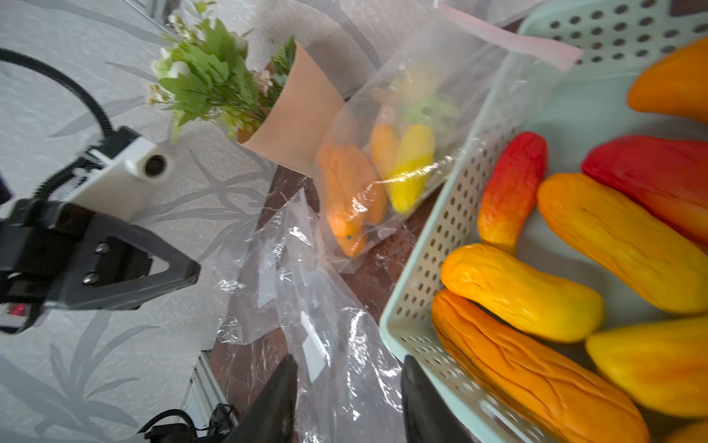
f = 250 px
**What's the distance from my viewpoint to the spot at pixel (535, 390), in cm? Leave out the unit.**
17.4

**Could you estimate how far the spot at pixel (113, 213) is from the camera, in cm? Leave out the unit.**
21.4

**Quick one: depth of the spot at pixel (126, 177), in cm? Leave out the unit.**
21.4

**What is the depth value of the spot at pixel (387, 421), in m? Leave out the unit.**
0.295

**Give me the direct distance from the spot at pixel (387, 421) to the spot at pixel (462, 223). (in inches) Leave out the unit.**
9.2

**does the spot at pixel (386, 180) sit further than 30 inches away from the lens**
no

